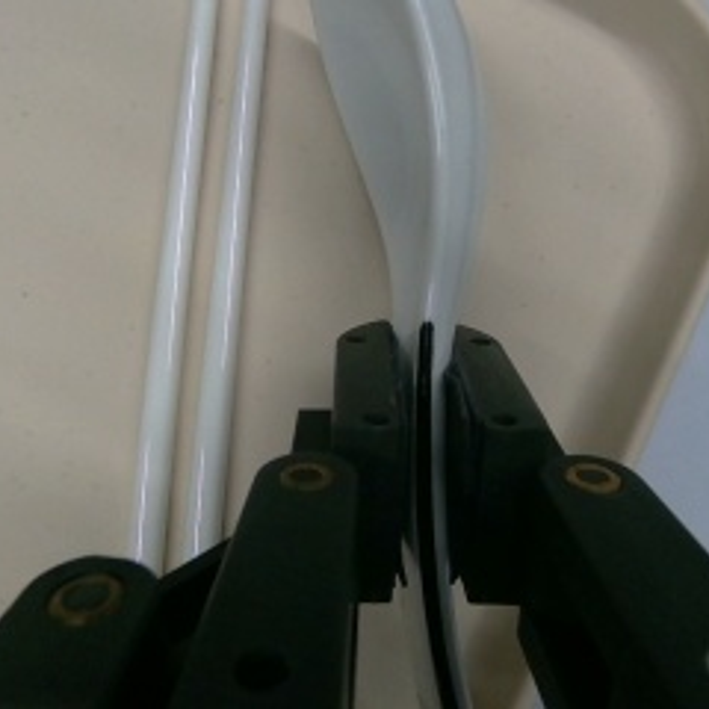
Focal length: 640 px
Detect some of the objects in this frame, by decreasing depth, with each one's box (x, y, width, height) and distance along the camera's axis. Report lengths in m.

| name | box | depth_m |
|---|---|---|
| white chopstick | [174, 0, 95, 561] | 0.110 |
| white chopstick | [130, 0, 89, 573] | 0.109 |

